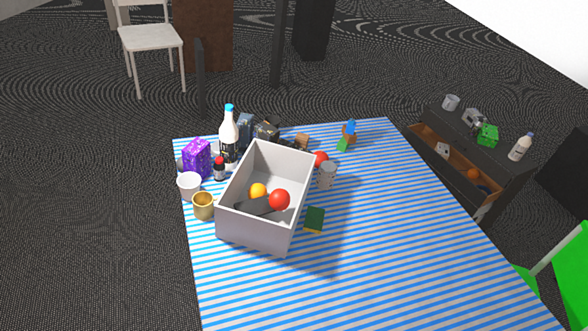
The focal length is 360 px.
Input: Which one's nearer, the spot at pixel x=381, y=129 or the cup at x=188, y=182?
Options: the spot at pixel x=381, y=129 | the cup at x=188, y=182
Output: the cup at x=188, y=182
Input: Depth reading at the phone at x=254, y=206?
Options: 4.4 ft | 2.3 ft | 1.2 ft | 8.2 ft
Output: 4.4 ft
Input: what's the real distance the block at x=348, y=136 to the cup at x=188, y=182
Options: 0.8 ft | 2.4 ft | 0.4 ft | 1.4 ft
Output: 2.4 ft
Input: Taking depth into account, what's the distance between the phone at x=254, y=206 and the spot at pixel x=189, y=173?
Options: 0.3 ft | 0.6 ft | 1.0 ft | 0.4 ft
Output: 1.0 ft
